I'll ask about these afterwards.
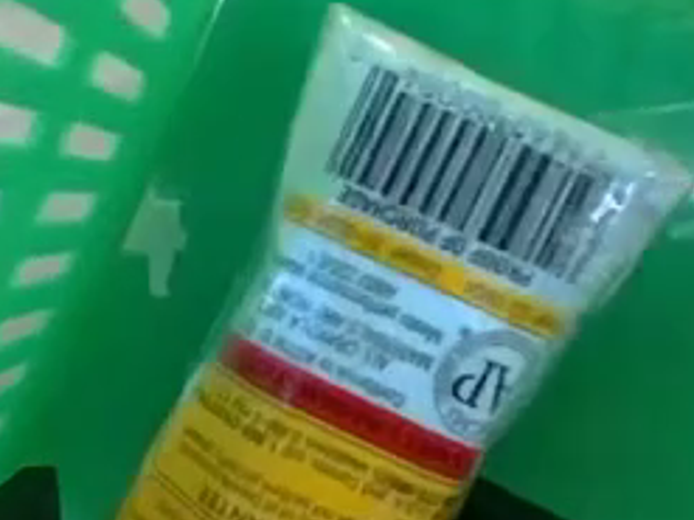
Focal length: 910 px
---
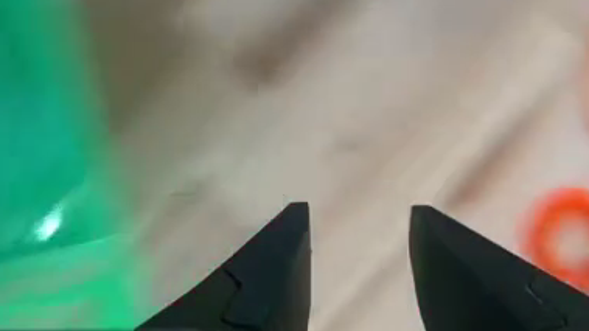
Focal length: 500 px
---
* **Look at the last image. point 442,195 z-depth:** 22 centimeters
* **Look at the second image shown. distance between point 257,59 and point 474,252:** 13 centimeters
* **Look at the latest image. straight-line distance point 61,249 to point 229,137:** 8 centimeters
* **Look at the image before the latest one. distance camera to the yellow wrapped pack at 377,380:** 9 centimeters
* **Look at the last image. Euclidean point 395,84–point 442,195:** 6 centimeters
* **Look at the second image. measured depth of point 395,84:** 20 centimeters
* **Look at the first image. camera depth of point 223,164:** 11 centimeters
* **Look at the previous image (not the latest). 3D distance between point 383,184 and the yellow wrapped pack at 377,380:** 2 centimeters
